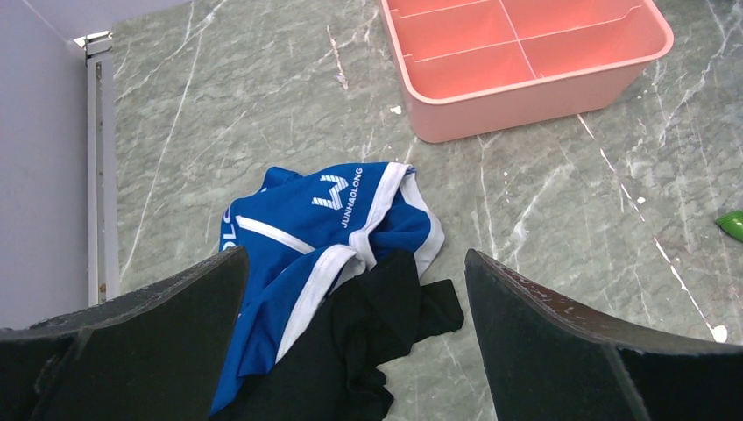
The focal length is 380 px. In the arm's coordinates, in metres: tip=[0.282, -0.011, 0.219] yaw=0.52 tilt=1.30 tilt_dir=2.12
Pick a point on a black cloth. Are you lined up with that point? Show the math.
Black cloth: pixel (383, 311)
Where the gripper would land if lowered straight down: (382, 318)
Error right in the picture ≈ 0.002 m
Error up in the picture ≈ 0.005 m
Picture right, in the arm's axes = (cos(yaw), sin(yaw)) = (cos(0.52), sin(0.52)) = (0.868, 0.497)
Picture up, in the arm's axes = (-sin(yaw), cos(yaw)) = (-0.497, 0.868)
Move = error right × picture right + error up × picture up = 0.002 × (0.868, 0.497) + 0.005 × (-0.497, 0.868) = (-0.001, 0.005) m
New position = tip + move = (0.282, -0.011) + (-0.001, 0.005) = (0.281, -0.006) m
Length of the move = √((-0.001)² + 0.005²) = 0.005 m
Lined up (within 0.02 m)? 0.005 < 0.02, so yes
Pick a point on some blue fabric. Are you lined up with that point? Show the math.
Blue fabric: pixel (315, 206)
Where the gripper would land if lowered straight down: (382, 318)
Error right in the picture ≈ -0.061 m
Error up in the picture ≈ 0.102 m
Picture right, in the arm's axes = (cos(yaw), sin(yaw)) = (cos(0.52), sin(0.52)) = (0.868, 0.497)
Picture up, in the arm's axes = (-sin(yaw), cos(yaw)) = (-0.497, 0.868)
Move = error right × picture right + error up × picture up = -0.061 × (0.868, 0.497) + 0.102 × (-0.497, 0.868) = (-0.104, 0.058) m
New position = tip + move = (0.282, -0.011) + (-0.104, 0.058) = (0.178, 0.047) m
Length of the move = √((-0.104)² + 0.058²) = 0.119 m
Lined up (within 0.02 m)? 0.119 ≥ 0.02, so no
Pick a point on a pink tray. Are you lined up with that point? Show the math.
Pink tray: pixel (509, 63)
Where the gripper would land if lowered straight down: (382, 318)
Error right in the picture ≈ 0.129 m
Error up in the picture ≈ 0.243 m
Picture right, in the arm's axes = (cos(yaw), sin(yaw)) = (cos(0.52), sin(0.52)) = (0.868, 0.497)
Picture up, in the arm's axes = (-sin(yaw), cos(yaw)) = (-0.497, 0.868)
Move = error right × picture right + error up × picture up = 0.129 × (0.868, 0.497) + 0.243 × (-0.497, 0.868) = (-0.009, 0.275) m
New position = tip + move = (0.282, -0.011) + (-0.009, 0.275) = (0.273, 0.264) m
Length of the move = √((-0.009)² + 0.275²) = 0.275 m
Lined up (within 0.02 m)? 0.275 ≥ 0.02, so no
